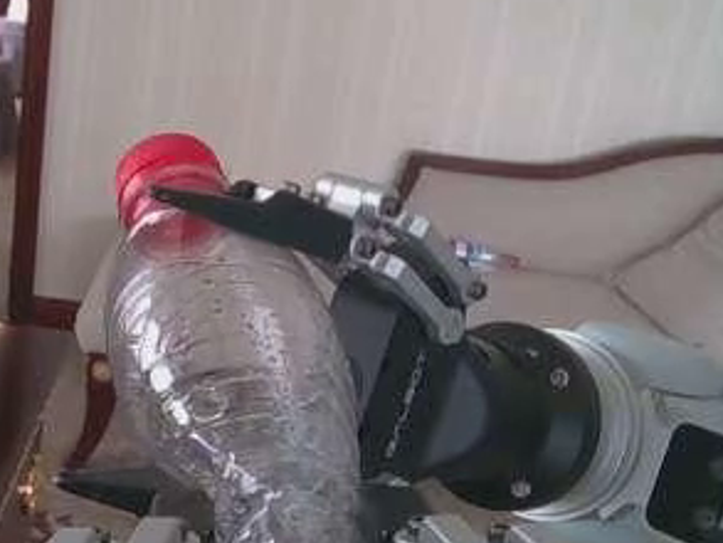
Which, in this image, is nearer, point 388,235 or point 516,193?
point 388,235

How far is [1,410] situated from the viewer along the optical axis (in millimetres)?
576

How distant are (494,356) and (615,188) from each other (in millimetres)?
2434

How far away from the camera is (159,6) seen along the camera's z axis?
243.8cm

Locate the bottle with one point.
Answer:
[230,425]

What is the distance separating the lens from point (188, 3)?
2442 millimetres

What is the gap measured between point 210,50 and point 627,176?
3.730 ft

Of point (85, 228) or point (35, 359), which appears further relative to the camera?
point (85, 228)

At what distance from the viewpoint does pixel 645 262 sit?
2.668 m

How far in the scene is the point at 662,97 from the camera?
2621 mm

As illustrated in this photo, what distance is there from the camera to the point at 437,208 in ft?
8.617

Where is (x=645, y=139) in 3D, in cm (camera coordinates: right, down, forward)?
(73.1, -34.4, 265.1)

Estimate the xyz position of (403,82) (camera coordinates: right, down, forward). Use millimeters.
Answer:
(103, -486, 2551)

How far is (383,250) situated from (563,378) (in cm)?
9.8

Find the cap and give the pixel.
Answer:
[164, 166]

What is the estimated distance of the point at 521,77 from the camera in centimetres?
257.3

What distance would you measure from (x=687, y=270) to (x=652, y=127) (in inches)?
15.32

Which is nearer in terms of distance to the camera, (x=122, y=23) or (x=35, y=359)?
(x=35, y=359)

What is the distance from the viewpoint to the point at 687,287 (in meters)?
2.494
